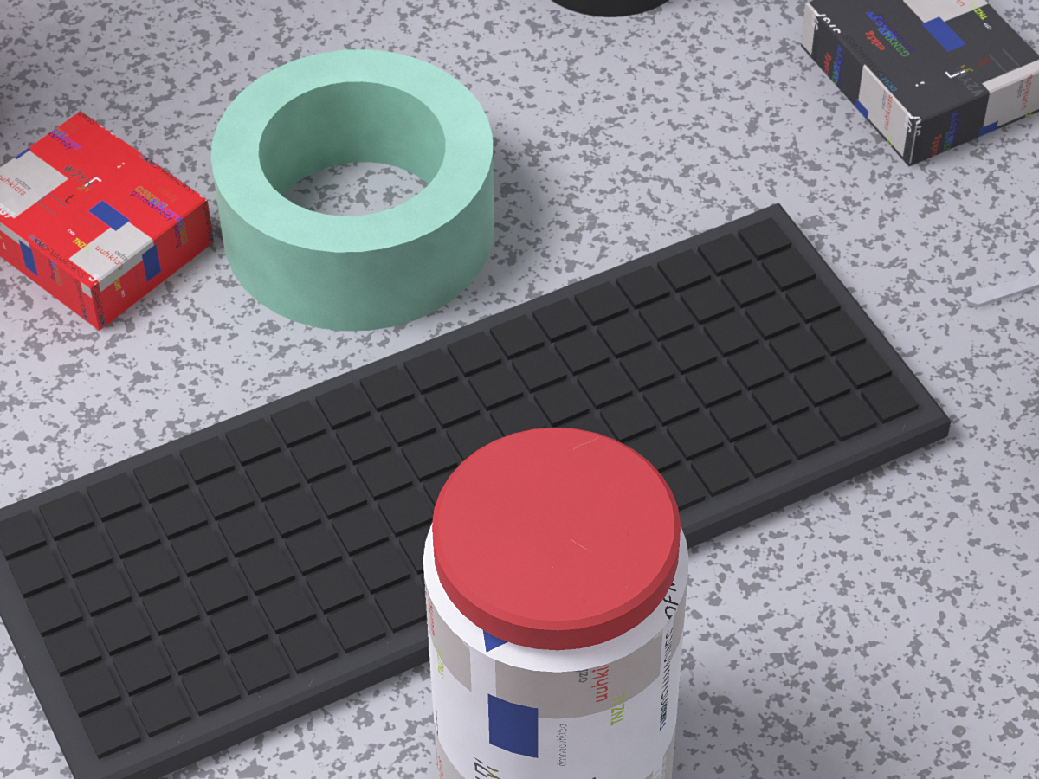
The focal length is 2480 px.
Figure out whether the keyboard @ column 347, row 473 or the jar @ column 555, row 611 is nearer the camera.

the jar

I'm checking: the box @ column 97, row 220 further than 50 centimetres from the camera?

yes

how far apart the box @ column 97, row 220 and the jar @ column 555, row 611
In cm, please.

35.1 centimetres

